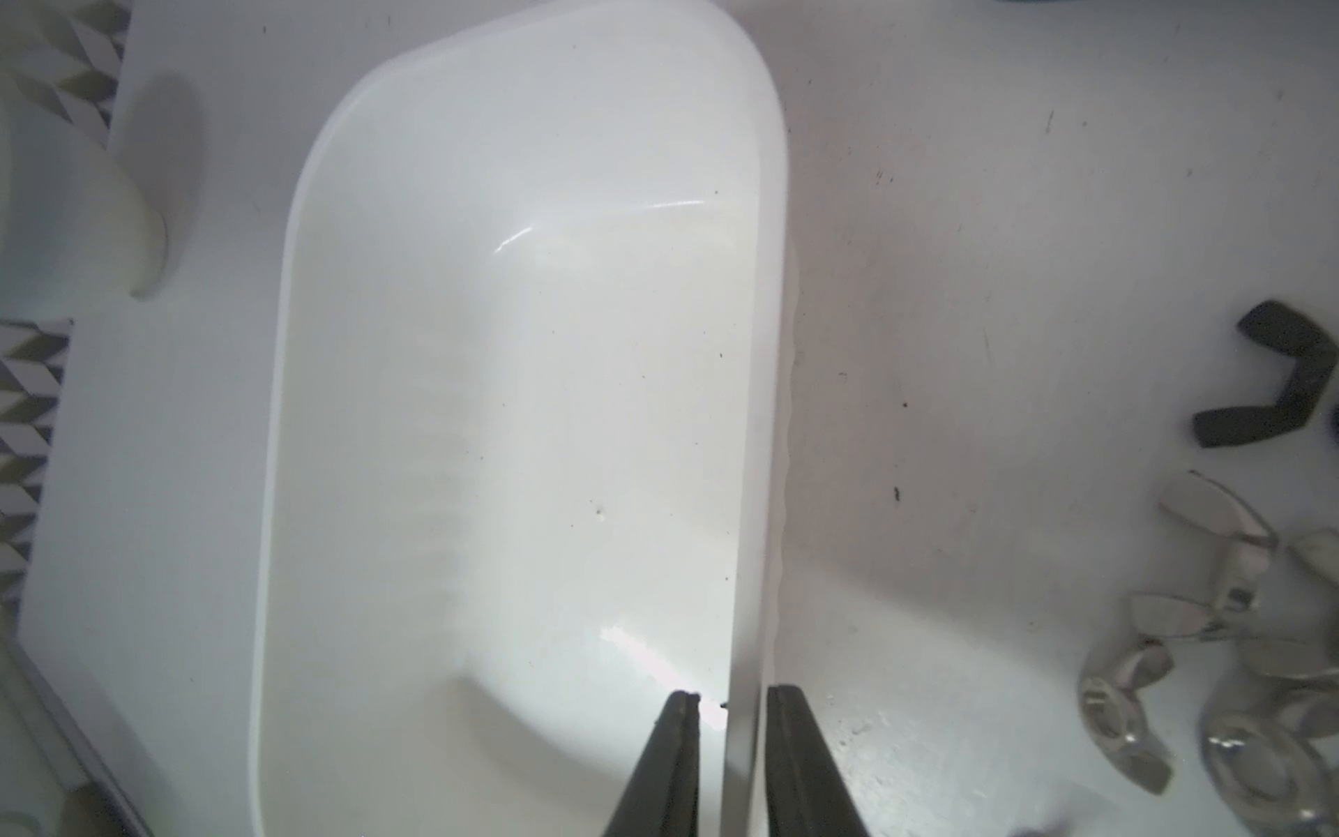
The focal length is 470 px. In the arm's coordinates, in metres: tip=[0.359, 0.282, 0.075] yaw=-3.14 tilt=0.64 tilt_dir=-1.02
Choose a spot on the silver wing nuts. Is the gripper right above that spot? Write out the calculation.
Silver wing nuts: pixel (1224, 508)
Where the gripper would land: (762, 616)
Error right in the picture ≈ 0.109 m
Error up in the picture ≈ 0.036 m
Picture right, in the arm's axes = (cos(yaw), sin(yaw)) = (cos(-3.14), sin(-3.14)) = (-1.000, -0.002)
Picture up, in the arm's axes = (-sin(yaw), cos(yaw)) = (0.002, -1.000)
Move = error right * picture right + error up * picture up = 0.109 * (-1.000, -0.002) + 0.036 * (0.002, -1.000) = (-0.109, -0.036) m
Goal = tip + move = (0.359, 0.282) + (-0.109, -0.036) = (0.250, 0.246) m
Length of the move = sqrt((-0.109)^2 + (-0.036)^2) = 0.115 m
Lined up (within 0.02 m)? 0.115 >= 0.02, so no
